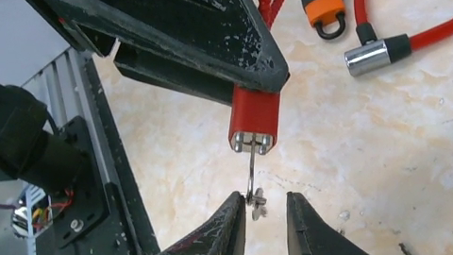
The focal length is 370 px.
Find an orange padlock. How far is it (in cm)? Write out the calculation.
Location: (322, 2)
Endpoints: (308, 19), (344, 5)
Size in pixels = √((344 - 308)² + (19 - 5)²) = 39 px
Actual size ≈ 4.2 cm
Depth = focal length · actual size / size in pixels = 370 · 4.2 / 39 = 39.8 cm
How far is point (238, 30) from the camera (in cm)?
13.7
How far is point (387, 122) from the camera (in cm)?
33.1
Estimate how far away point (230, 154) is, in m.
0.389
